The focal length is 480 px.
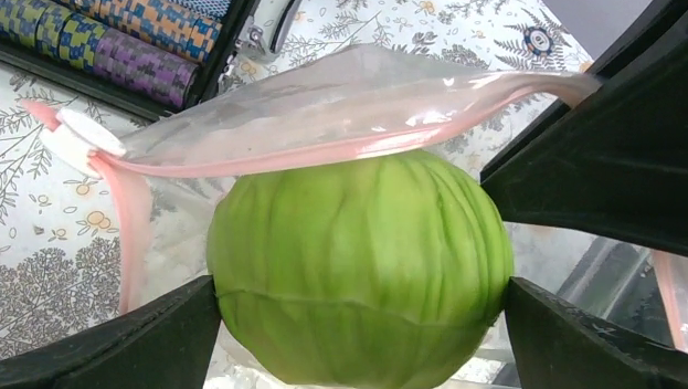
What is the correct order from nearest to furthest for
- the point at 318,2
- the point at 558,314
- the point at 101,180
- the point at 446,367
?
1. the point at 558,314
2. the point at 446,367
3. the point at 101,180
4. the point at 318,2

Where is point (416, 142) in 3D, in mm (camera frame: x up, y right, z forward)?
(14, 19, 125)

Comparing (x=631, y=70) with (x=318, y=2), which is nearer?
(x=631, y=70)

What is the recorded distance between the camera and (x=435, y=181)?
13.0cm

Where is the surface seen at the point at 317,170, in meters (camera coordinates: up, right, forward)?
(0.006, -0.007, 0.127)

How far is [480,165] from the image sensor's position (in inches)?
19.01

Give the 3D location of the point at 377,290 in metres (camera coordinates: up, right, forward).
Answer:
(-0.023, 0.008, 0.114)

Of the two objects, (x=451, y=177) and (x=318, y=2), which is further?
(x=318, y=2)

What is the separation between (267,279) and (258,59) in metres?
0.360

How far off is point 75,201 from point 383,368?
32.2 cm

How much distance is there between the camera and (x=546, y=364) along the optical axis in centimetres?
11.0

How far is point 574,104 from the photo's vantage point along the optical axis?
138 millimetres

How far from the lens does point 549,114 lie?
5.71 inches

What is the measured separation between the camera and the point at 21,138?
36.6 centimetres

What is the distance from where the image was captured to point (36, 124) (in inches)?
14.67

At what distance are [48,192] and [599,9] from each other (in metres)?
0.625

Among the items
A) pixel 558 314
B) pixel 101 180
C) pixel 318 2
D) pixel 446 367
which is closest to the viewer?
pixel 558 314

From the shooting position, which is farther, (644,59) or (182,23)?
(182,23)

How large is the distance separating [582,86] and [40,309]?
0.359m

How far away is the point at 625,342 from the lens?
0.087m

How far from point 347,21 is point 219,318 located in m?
0.408

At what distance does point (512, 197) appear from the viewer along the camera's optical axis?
145 millimetres

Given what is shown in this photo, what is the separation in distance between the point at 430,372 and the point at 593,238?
17.55 inches
